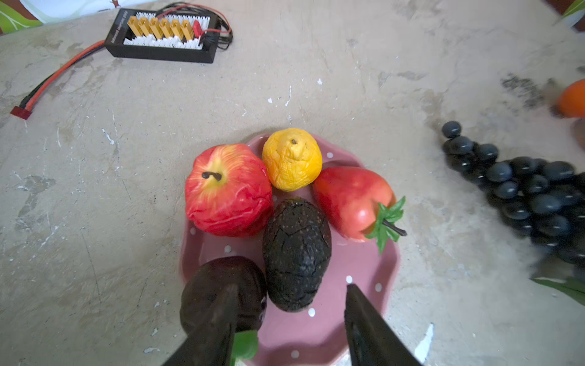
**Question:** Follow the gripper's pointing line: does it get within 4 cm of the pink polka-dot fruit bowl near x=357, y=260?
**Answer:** no

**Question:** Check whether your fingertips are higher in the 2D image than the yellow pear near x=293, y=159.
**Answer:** No.

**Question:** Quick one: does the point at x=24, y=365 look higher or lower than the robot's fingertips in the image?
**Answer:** In the image, the point at x=24, y=365 appears lower than the robot's fingertips.

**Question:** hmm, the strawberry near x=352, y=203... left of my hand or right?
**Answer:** Right.

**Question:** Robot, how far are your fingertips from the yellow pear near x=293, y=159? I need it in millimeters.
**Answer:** 101 mm in a straight line.

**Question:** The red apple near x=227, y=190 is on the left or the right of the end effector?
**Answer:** From what I can see, left.

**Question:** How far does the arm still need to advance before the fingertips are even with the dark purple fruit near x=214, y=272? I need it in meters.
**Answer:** That'd be 0.036 m.

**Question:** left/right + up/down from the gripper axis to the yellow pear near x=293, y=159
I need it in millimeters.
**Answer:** The sideways and vertical offset from the gripper's axis to the yellow pear near x=293, y=159 is 2 mm to the right and 25 mm up.

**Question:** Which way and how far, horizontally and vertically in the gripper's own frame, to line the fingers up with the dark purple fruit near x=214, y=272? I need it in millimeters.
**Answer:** The alignment correction needed for the dark purple fruit near x=214, y=272 in the gripper's frame is 52 mm to the left and 27 mm down.

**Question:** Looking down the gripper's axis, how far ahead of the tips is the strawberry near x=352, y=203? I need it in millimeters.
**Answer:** The strawberry near x=352, y=203: 73 mm.

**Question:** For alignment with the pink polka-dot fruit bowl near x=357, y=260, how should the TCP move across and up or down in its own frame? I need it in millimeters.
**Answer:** Shift 62 mm to the right and 62 mm down.

